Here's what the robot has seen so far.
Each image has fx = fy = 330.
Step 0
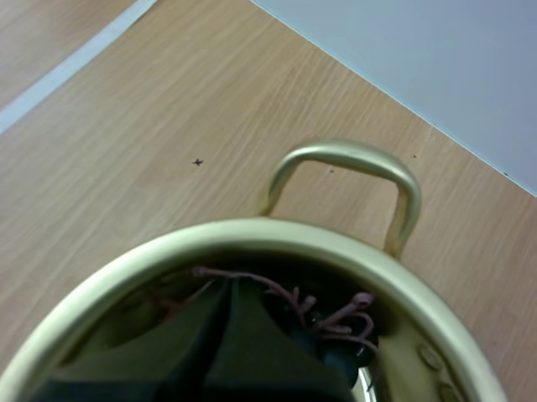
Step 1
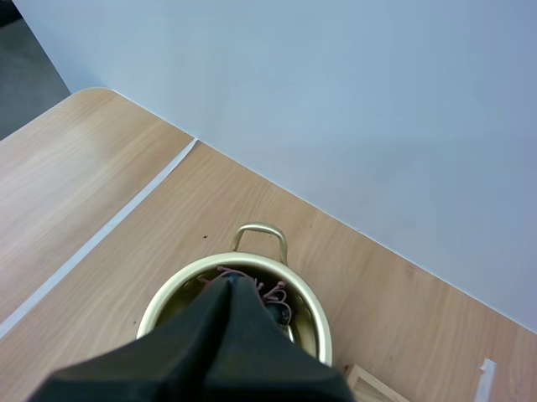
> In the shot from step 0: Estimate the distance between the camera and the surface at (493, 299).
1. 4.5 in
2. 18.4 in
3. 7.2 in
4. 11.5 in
3. 7.2 in
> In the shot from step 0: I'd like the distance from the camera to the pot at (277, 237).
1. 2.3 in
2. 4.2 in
2. 4.2 in
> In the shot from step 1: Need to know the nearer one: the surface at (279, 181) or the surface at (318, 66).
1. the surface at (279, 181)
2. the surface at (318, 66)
2. the surface at (318, 66)
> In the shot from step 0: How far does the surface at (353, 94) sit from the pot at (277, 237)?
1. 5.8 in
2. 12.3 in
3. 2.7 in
1. 5.8 in
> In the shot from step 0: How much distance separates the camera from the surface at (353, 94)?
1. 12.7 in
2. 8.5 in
2. 8.5 in
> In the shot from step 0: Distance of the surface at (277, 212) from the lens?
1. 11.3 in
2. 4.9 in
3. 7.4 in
3. 7.4 in
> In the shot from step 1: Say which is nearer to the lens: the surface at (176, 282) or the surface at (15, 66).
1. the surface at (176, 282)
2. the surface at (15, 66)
1. the surface at (176, 282)
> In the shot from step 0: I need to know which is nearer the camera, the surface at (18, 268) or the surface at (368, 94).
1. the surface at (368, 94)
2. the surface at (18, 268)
2. the surface at (18, 268)
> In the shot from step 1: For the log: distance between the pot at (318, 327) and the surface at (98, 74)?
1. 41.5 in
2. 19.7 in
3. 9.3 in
2. 19.7 in
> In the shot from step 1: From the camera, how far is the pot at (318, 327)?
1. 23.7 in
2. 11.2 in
2. 11.2 in
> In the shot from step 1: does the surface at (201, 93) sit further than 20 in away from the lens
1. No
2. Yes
1. No
